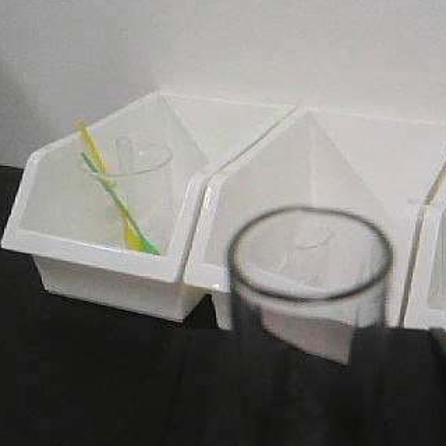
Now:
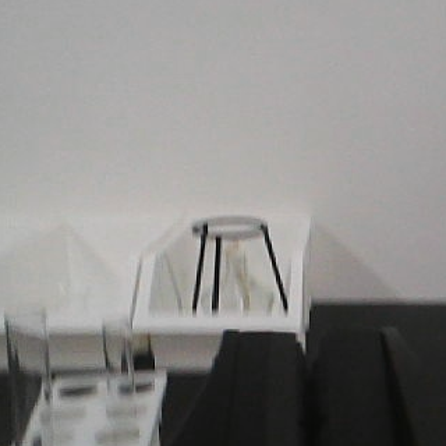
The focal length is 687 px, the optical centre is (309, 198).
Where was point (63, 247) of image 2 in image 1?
[305, 149]
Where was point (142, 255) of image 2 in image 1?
[423, 209]
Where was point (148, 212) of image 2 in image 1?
[417, 112]
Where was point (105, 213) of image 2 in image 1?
[359, 108]
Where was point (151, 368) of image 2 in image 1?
hidden
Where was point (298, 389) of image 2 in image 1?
on the gripper
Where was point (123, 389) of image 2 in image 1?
out of view
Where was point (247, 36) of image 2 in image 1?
out of view
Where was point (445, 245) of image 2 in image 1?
out of view
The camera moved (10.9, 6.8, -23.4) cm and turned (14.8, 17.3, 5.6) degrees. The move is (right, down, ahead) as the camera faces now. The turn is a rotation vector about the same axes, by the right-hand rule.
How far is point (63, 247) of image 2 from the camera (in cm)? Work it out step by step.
Match in image 1: (305, 149)
Lens distortion: small
Corrected for the turn = (305, 149) rotated by (-14.8, -17.3, -5.6) degrees = (92, 343)
Parallax in y = 343 - 247 = 96 px
Pixels from centre = 343 - 198 = 145 px
Depth = (focal length * move down - pixels from centre * move ahead) / parallax = (687 * 6.8 - 145 * (-23.4)) / 96 = (4671.6 - (-3393)) / 96 = 8064.6 / 96 = 84.0 cm
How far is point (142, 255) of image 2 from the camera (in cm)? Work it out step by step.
Match in image 1: (423, 209)
Lens distortion: small
Corrected for the turn = (423, 209) rotated by (-14.8, -17.3, -5.6) degrees = (223, 391)
Parallax in y = 391 - 255 = 136 px
Pixels from centre = 391 - 198 = 193 px
Depth = (focal length * move down - pixels from centre * move ahead) / parallax = (687 * 6.8 - 193 * (-23.4)) / 136 = (4671.6 - (-4516.2)) / 136 = 9187.8 / 136 = 67.6 cm
